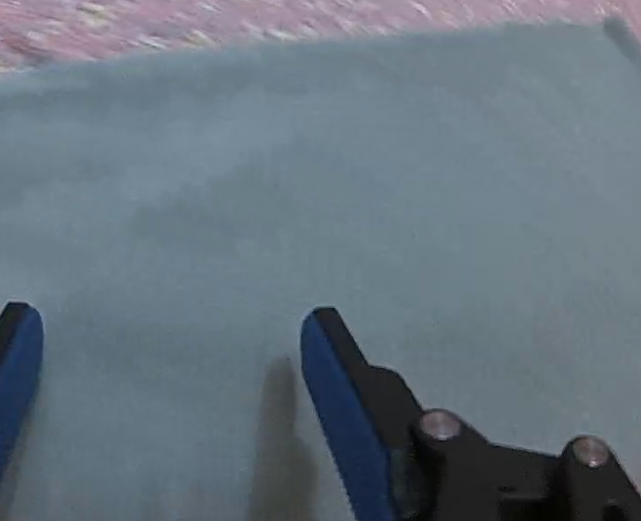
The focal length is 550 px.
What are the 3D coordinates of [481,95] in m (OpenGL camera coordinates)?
(0.069, 0.064, -0.213)

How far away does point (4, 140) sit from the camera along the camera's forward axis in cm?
14.3

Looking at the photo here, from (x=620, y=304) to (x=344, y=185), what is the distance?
12.5 centimetres

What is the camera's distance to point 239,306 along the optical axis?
0.149 meters

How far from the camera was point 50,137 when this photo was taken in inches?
5.84

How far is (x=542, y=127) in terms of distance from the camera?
217 mm

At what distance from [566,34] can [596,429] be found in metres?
0.199

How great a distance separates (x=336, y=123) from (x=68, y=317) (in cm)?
10.8

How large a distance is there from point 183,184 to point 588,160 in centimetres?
17.4

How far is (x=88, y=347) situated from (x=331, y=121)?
0.353 ft

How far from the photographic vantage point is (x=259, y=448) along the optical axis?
0.136 meters

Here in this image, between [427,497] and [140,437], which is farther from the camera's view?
[140,437]

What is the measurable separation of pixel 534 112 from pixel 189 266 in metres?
0.161

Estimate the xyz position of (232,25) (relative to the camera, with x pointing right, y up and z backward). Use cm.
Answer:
(-3.0, 8.7, -18.9)

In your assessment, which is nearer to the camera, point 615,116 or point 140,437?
point 140,437

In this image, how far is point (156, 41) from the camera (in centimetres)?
17.5

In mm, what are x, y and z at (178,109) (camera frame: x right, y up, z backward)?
(-45, 48, -166)

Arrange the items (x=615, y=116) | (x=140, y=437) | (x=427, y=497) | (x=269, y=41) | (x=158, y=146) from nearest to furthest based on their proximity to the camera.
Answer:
1. (x=427, y=497)
2. (x=140, y=437)
3. (x=158, y=146)
4. (x=269, y=41)
5. (x=615, y=116)

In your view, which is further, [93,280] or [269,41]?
[269,41]

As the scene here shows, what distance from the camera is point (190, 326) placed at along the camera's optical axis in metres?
0.143

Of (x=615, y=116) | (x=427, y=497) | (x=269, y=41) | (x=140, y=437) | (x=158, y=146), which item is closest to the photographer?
(x=427, y=497)

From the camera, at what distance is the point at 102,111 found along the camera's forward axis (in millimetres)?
157

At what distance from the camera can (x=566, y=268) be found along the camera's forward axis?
0.633 feet
